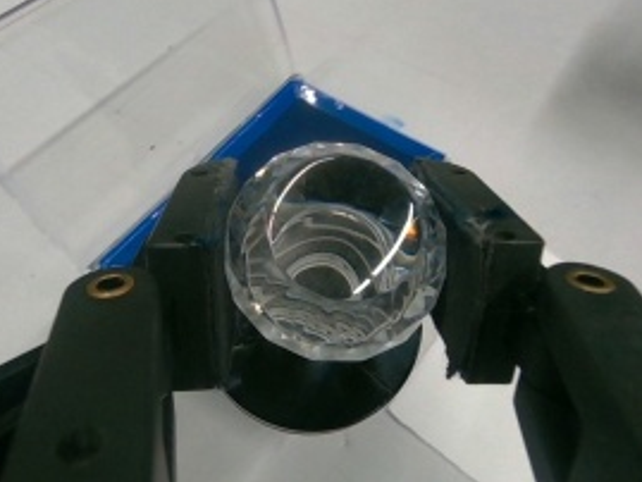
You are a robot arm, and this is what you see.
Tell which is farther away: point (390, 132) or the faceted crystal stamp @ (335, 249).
point (390, 132)
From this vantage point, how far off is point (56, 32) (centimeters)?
15.7 centimeters
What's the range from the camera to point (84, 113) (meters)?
0.247 meters
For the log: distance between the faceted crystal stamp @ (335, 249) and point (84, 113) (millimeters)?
198 millimeters
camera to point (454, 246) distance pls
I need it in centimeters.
9.3 centimeters
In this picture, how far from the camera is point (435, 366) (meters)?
0.198 meters
